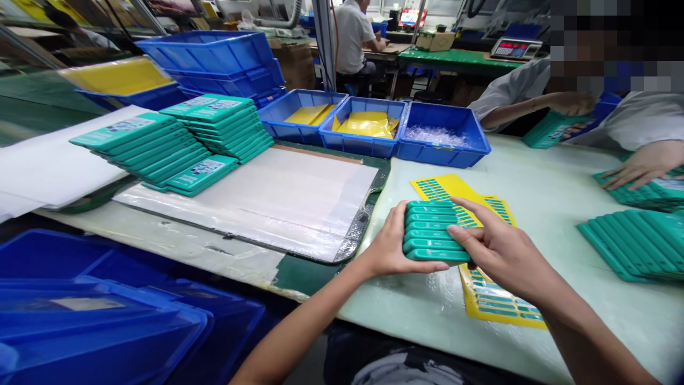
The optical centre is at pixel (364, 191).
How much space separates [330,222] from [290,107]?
2.327ft

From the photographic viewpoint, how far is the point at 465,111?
65.8 cm

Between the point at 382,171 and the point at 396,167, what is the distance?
54mm

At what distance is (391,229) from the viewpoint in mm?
252

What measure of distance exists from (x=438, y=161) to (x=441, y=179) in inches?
3.21

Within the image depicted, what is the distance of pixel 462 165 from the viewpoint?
0.53 m

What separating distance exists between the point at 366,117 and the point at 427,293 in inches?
31.00

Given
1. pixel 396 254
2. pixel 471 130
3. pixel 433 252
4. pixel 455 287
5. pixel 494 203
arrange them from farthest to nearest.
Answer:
pixel 471 130, pixel 494 203, pixel 455 287, pixel 396 254, pixel 433 252

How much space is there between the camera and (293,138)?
0.60m

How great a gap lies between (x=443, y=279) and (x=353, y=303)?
6.61 inches

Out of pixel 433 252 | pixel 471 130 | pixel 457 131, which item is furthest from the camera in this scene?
pixel 457 131

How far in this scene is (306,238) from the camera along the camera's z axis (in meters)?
0.34

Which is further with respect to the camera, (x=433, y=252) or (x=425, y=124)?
(x=425, y=124)

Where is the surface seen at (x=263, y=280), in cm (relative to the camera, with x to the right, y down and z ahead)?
(-18.3, 21.3, 31.0)

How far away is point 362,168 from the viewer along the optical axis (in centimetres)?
49.3

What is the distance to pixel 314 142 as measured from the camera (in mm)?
588

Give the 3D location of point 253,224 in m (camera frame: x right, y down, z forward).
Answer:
(-0.230, 0.090, 0.355)

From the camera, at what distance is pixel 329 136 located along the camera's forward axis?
0.52 metres

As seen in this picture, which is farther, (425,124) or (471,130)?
(425,124)

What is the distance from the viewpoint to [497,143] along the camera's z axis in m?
0.66

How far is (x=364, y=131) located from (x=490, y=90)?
548 millimetres

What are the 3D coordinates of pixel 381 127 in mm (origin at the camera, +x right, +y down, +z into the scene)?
(60, -303, 612)
